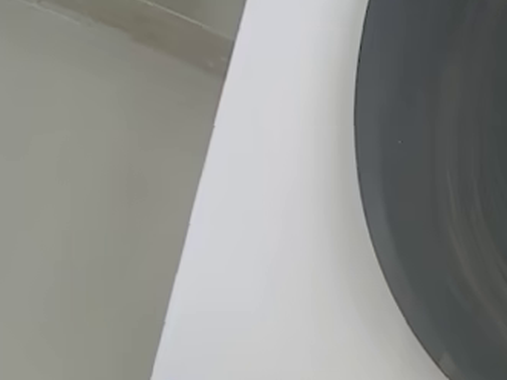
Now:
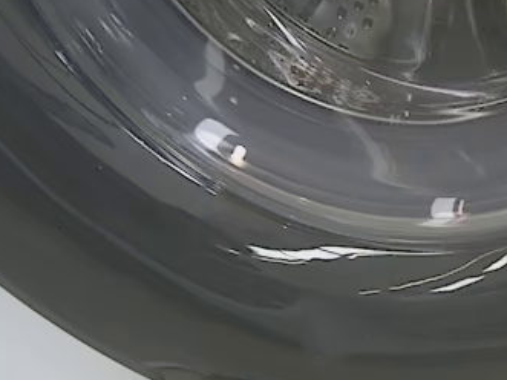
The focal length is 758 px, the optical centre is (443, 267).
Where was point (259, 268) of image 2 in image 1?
out of view
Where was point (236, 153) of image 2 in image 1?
out of view
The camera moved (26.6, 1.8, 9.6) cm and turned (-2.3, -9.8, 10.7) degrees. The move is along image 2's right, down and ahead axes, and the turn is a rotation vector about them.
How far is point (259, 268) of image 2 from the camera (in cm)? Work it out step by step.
Match in image 1: out of view, so can't triangulate
Estimated depth ~ 33.7 cm
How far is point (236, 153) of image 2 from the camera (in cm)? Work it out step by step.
Match in image 1: out of view, so can't triangulate
Estimated depth ~ 34.0 cm
